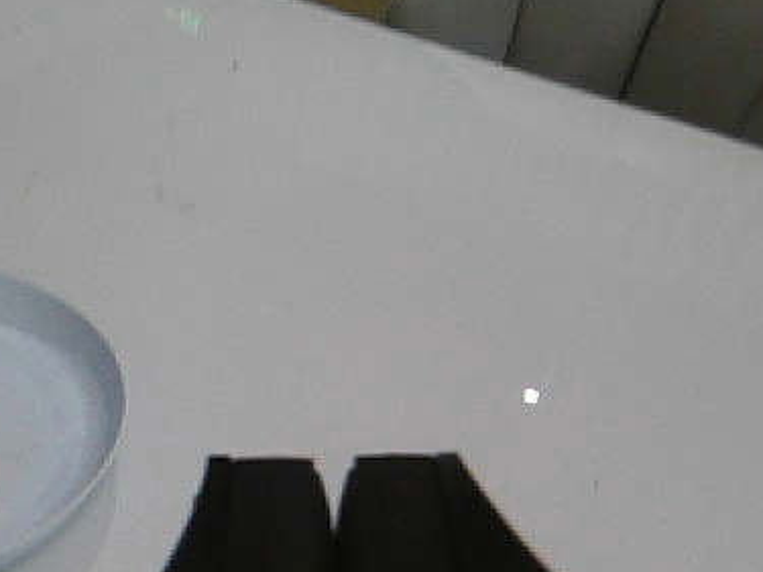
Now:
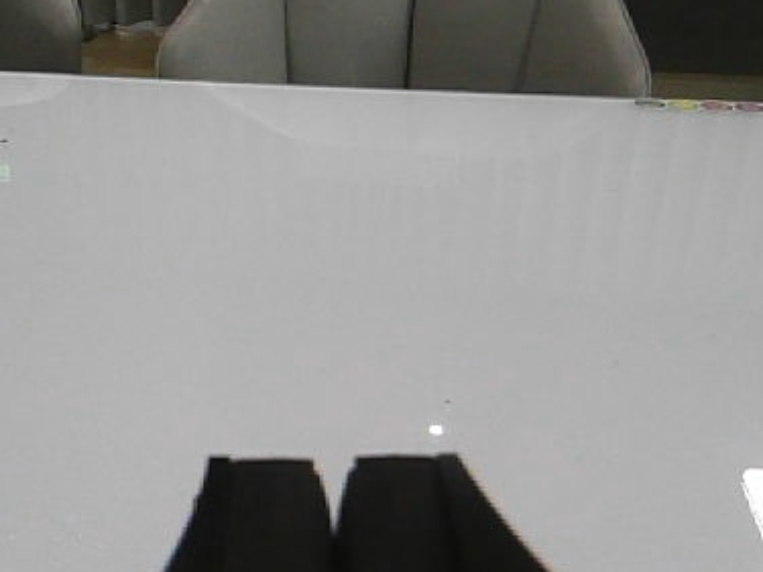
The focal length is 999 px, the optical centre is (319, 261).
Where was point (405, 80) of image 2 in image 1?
[626, 82]
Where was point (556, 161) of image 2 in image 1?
[762, 234]
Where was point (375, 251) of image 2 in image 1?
[558, 290]
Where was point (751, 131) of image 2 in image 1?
out of view
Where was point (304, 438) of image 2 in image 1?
hidden
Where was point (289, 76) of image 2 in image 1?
[511, 48]
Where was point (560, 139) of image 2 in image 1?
out of view
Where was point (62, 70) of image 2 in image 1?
out of view
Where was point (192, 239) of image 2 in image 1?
[387, 227]
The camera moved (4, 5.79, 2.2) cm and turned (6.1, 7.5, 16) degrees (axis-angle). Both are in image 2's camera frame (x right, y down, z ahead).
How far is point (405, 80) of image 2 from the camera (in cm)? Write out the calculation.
Same point in image 1: (626, 82)
Lens distortion: small
With the camera's turn undone = (626, 82) rotated by (-6.1, -7.5, -16) degrees = (442, 136)
Shift in y = 136 - 80 = 56 px
Pixels from centre = 136 - 261 = -125 px
Depth = (focal length * move down - pixels from centre * move ahead) / shift = (999 * 5.79 - (-125) * 2.2) / 56 = (5784.21 - (-275)) / 56 = 6059.21 / 56 = 108.2 cm
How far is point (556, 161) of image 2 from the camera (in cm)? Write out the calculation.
Same point in image 1: (762, 234)
Lens distortion: small
With the camera's turn undone = (762, 234) rotated by (-6.1, -7.5, -16) degrees = (605, 240)
Shift in y = 240 - 161 = 79 px
Pixels from centre = 240 - 261 = -21 px
Depth = (focal length * move down - pixels from centre * move ahead) / shift = (999 * 5.79 - (-21) * 2.2) / 79 = (5784.21 - (-46.2)) / 79 = 5830.41 / 79 = 73.8 cm
